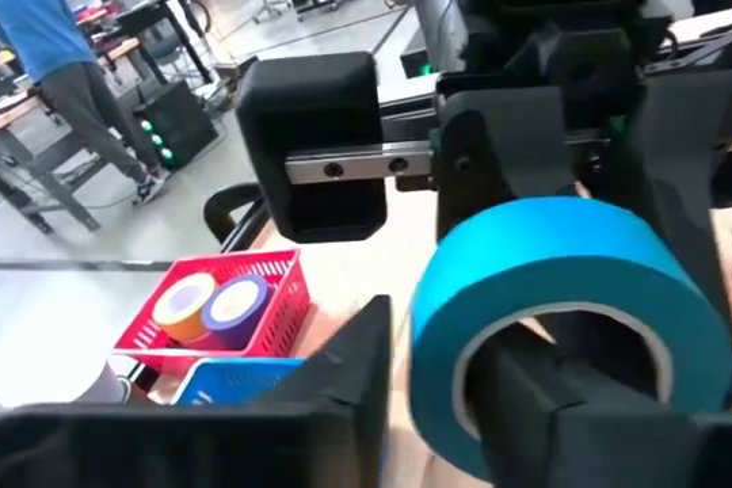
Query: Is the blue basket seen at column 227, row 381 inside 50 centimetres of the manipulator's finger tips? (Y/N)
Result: Y
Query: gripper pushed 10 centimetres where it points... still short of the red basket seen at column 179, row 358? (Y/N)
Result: Y
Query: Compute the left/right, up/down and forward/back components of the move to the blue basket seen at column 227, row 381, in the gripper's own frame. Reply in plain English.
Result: The TCP reaches the blue basket seen at column 227, row 381 after a tool-frame translation of 12.8 centimetres left, 14.8 centimetres down and 17.4 centimetres forward.
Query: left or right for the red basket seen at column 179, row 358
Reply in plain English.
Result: To reach the red basket seen at column 179, row 358, the hand has to go left.
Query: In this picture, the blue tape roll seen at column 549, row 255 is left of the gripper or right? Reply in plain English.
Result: Relative to the end effector, the blue tape roll seen at column 549, row 255 falls on the right.
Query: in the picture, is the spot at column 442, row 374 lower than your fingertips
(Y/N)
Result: Y.
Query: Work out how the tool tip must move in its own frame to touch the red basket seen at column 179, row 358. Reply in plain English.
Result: Measured from the fingertips in the tool frame, the red basket seen at column 179, row 358 lies 17.3 centimetres left, 14.3 centimetres down and 19.6 centimetres forward.
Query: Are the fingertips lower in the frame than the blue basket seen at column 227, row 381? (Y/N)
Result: N.
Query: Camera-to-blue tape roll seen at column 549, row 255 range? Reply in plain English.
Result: The distance from the camera to the blue tape roll seen at column 549, row 255 is 7.0 centimetres.
